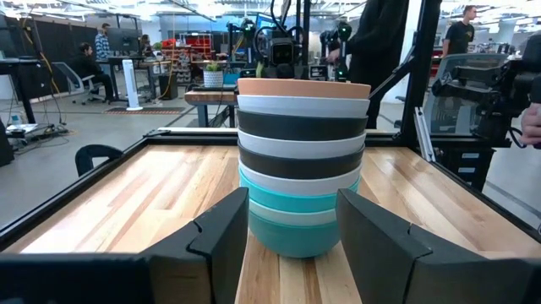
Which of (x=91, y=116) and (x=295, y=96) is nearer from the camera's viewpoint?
(x=295, y=96)

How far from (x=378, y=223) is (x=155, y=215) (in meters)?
0.430

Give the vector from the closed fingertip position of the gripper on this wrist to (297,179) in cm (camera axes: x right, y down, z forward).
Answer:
(1.4, 0.4, 14.9)

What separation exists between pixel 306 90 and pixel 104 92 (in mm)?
7106

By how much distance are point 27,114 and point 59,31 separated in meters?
1.771

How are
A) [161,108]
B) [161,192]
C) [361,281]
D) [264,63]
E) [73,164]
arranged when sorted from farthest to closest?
[161,108] > [73,164] > [264,63] > [161,192] > [361,281]

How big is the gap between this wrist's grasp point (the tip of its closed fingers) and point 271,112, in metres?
0.148

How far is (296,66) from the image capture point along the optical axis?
56.4cm

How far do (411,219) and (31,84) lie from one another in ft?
16.372

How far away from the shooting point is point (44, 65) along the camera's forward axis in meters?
3.697

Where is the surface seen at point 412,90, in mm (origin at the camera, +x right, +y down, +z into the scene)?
(367, -166, 710)

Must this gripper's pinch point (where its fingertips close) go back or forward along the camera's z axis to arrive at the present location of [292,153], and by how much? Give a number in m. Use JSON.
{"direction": "forward", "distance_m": 0.142}

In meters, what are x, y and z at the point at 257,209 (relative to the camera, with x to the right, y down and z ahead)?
(-0.015, 0.057, 0.284)

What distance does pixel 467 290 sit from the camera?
0.152 ft

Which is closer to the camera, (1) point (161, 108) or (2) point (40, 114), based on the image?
(2) point (40, 114)

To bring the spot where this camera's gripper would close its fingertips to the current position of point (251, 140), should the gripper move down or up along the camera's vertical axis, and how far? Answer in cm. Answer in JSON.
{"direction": "up", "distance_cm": 3.3}

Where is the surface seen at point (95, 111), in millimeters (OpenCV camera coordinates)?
(-3439, -847, 5291)

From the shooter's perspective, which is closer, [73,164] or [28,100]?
[73,164]

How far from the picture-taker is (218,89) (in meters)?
1.908

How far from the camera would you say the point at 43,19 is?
4496 millimetres

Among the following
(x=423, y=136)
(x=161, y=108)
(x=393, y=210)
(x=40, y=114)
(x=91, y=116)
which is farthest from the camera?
(x=161, y=108)

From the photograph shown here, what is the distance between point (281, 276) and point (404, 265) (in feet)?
0.922

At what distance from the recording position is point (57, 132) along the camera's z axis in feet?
12.772

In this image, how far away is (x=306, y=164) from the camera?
0.834 feet

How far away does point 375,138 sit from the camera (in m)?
0.790

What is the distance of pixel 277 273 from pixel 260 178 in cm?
13.0

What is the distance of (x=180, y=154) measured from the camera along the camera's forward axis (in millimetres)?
705
